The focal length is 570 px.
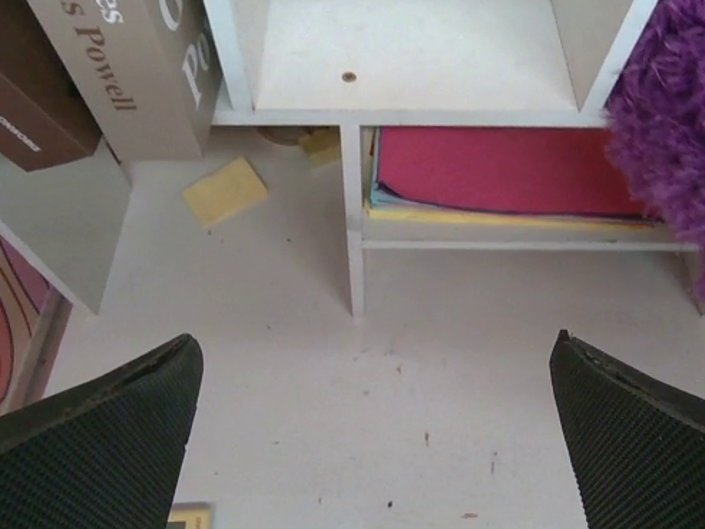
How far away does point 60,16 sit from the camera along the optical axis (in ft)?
0.733

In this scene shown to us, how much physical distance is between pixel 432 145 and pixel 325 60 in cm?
13.3

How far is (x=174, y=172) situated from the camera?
1.988 feet

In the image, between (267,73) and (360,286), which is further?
(360,286)

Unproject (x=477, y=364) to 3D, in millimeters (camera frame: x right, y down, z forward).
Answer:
(109, 87, 481)

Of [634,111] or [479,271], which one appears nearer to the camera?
[634,111]

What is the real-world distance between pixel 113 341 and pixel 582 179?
415 millimetres

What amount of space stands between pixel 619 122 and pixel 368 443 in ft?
0.981

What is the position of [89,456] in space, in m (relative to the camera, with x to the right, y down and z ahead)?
(-0.043, 0.031, 0.093)

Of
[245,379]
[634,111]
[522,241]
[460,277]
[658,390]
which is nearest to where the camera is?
[658,390]

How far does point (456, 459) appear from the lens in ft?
1.445

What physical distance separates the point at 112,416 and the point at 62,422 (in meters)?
0.013

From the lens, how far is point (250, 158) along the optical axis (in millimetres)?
611

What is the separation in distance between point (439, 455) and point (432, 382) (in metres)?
0.061

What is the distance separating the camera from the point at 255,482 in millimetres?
439

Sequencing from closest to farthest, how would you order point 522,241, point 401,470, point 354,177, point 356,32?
point 356,32, point 354,177, point 522,241, point 401,470

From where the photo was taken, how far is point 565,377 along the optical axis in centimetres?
13.4

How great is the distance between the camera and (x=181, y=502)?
433 millimetres

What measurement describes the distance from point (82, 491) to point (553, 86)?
295 mm

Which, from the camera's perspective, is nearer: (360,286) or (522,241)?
(522,241)

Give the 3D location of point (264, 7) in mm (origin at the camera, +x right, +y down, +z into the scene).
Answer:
(-50, -147, 328)

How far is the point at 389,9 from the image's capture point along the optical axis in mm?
341

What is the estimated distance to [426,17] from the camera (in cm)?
33.6
